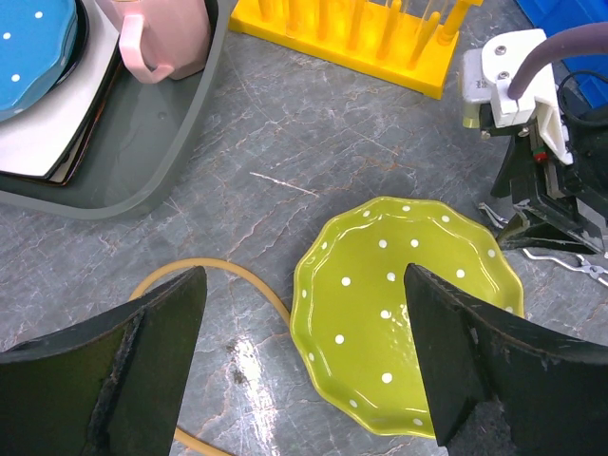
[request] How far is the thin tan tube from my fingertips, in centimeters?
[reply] About 18.6 cm
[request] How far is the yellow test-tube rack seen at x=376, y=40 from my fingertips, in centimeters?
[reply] About 31.8 cm
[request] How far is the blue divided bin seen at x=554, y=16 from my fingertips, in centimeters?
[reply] About 41.2 cm
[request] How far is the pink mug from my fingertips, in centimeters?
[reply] About 26.5 cm
